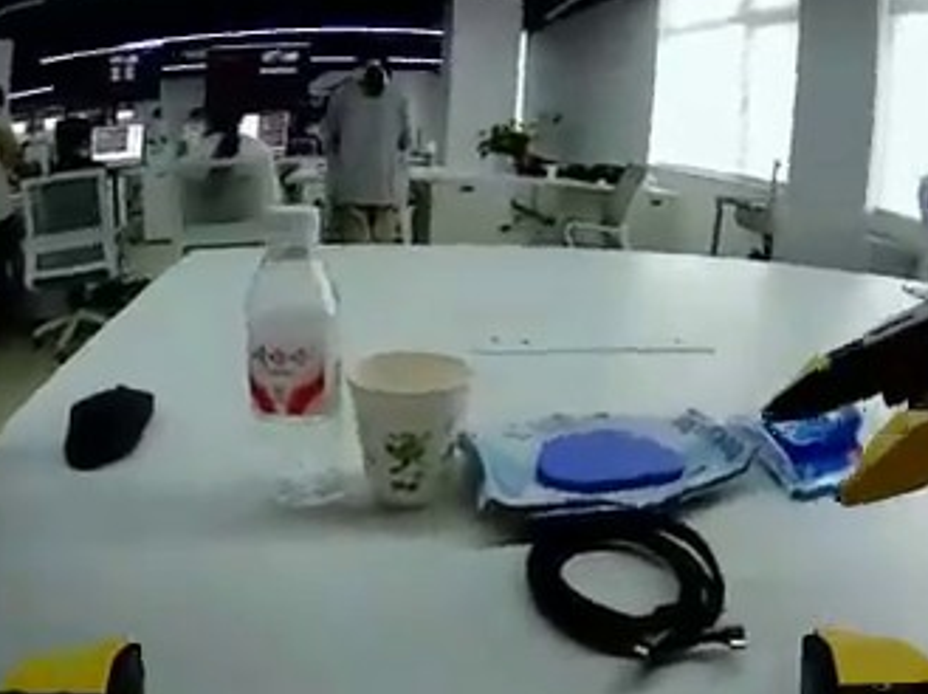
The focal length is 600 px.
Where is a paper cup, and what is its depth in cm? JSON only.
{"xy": [410, 396], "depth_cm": 32.4}
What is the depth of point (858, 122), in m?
2.378
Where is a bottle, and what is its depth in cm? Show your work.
Location: (291, 368)
Edges: (249, 355), (337, 355)
Size in the image = 337 - 249 = 88 px
True size: about 4.9 cm
Depth = focal length * true size / size in the image = 600 * 4.9 / 88 = 33.4 cm
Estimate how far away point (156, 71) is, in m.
2.811
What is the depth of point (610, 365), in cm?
60.9
